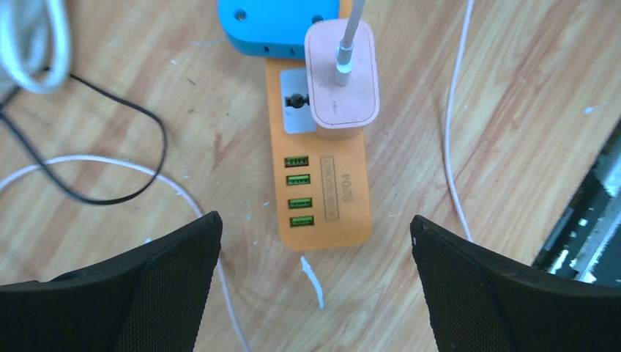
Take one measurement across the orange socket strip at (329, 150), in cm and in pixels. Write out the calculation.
Actual size ≈ 4.8 cm
Endpoints: (273, 155), (365, 148)
Size in pixels = √((365 - 273)² + (155 - 148)²) = 92 px
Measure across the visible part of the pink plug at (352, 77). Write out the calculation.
Actual size ≈ 2.7 cm
Endpoints: (308, 81), (377, 75)
Size in pixels = √((377 - 308)² + (81 - 75)²) = 69 px
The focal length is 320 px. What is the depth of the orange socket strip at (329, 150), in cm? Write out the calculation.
Distance from the camera = focal length × actual size / size in pixels = 320 × 4.8 / 92 = 16.7 cm
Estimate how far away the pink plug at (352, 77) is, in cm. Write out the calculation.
Distance from the camera = focal length × actual size / size in pixels = 320 × 2.7 / 69 = 12.5 cm
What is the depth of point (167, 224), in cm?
19.6
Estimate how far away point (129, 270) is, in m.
0.08
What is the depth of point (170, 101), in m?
0.20
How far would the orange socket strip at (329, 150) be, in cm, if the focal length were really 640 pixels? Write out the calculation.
Distance from the camera = focal length × actual size / size in pixels = 640 × 4.8 / 92 = 33.4 cm
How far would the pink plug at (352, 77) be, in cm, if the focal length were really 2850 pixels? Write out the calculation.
Distance from the camera = focal length × actual size / size in pixels = 2850 × 2.7 / 69 = 111.5 cm
